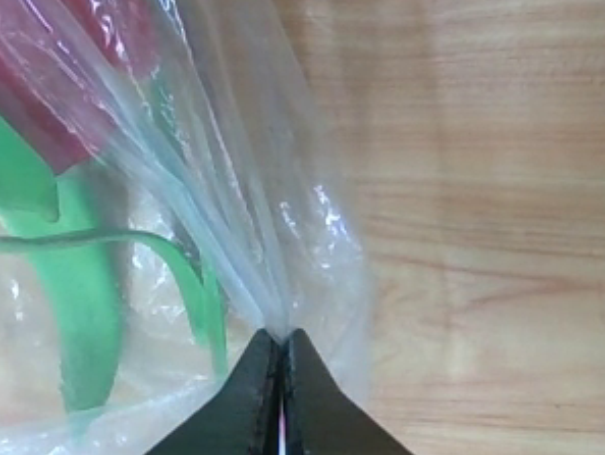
The spot at [170, 43] lies at roughly 168 mm from the camera.
The camera is separated from the spot at [90, 349] by 209 mm.
Seen from the camera, the spot at [577, 237] lies at a depth of 157 mm.
